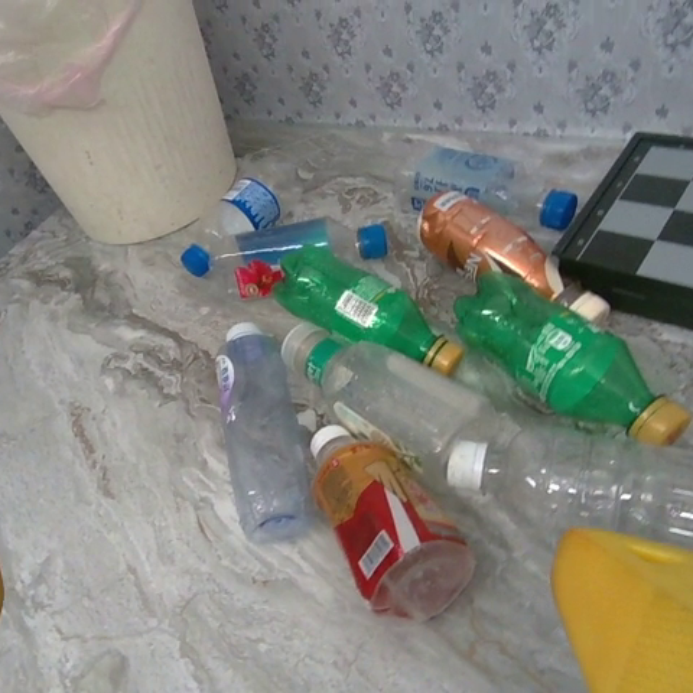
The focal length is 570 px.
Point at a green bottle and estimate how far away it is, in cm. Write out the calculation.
Location: (572, 364)
Endpoints: (459, 298), (682, 431)
Size in pixels = sqrt((682 - 459)^2 + (431 - 298)^2) = 260 px
Real size ≈ 15.9 cm
Depth = focal length * real size / size in pixels = 570 * 15.9 / 260 = 34.9 cm
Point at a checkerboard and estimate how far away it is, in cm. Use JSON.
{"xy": [648, 241], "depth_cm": 41.5}
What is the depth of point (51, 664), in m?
0.37
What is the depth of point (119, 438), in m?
0.48
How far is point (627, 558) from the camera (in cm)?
7.7
